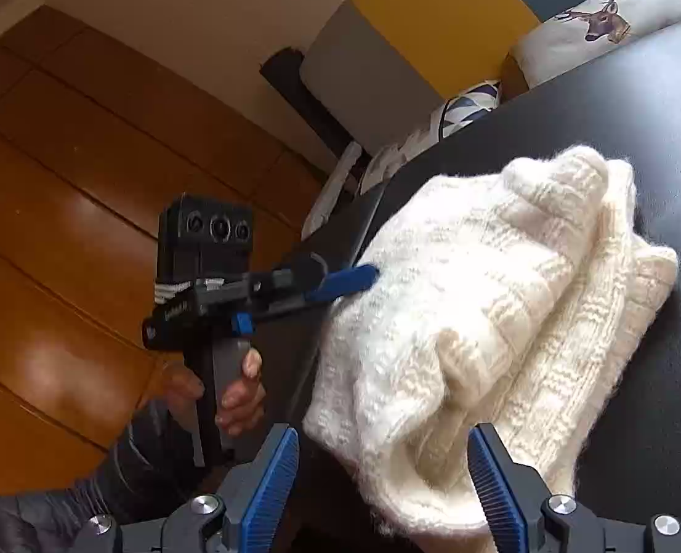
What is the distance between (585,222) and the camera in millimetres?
164

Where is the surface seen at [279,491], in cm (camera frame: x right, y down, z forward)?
(-1.8, 5.8, 9.1)

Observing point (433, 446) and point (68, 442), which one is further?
point (68, 442)

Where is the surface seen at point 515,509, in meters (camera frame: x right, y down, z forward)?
(0.039, 0.052, 0.066)

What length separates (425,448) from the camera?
15.3 cm

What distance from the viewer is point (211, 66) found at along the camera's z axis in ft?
4.89

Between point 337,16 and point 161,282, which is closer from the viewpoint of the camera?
point 161,282

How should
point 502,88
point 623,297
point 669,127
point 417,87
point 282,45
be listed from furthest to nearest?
point 282,45 > point 417,87 > point 502,88 > point 669,127 > point 623,297

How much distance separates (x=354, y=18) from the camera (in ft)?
3.12

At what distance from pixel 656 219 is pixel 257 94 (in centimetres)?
170.5

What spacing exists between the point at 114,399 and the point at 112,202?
2.435ft

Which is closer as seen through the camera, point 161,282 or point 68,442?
point 161,282

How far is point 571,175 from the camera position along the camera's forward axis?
16.7 cm

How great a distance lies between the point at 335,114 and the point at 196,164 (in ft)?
2.15

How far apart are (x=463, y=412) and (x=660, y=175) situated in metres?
0.21

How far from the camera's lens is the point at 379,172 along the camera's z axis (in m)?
1.02

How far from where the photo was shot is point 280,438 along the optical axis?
0.11 m

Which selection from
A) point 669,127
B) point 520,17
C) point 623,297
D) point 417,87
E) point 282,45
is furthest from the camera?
point 282,45

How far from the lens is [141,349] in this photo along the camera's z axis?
1209 mm

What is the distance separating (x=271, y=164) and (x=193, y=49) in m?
0.70

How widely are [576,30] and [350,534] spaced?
0.88 m

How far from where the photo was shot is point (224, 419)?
0.25 m

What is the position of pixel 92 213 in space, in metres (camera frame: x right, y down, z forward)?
(-0.968, -0.273, 1.233)
